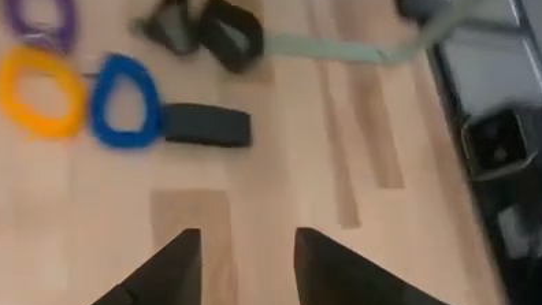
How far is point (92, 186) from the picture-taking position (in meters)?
0.231

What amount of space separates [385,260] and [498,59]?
69.02 inches

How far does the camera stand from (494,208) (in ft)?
1.087

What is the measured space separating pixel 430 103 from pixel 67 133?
0.868 feet

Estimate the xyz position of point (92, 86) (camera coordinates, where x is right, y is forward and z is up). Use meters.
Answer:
(-0.105, 0.251, 0.039)

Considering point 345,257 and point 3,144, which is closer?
point 345,257

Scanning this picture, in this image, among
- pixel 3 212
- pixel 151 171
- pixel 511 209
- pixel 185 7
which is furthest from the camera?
pixel 511 209

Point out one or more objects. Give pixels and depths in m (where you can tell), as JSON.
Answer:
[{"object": "black clip", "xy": [205, 126], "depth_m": 0.259}, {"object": "thin blue plastic ring", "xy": [125, 101]}]

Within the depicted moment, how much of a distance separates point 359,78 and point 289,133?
7.9 centimetres

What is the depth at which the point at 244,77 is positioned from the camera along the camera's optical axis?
0.299 m

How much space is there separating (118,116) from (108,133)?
0.51 inches

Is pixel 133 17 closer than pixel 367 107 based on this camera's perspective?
Yes

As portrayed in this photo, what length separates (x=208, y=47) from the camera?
0.951ft

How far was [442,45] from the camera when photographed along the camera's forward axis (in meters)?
0.387

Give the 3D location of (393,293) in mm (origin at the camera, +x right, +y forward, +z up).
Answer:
(20, 74, -23)

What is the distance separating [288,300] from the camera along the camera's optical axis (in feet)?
0.830

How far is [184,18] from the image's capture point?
279 millimetres

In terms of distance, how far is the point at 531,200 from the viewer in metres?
0.316
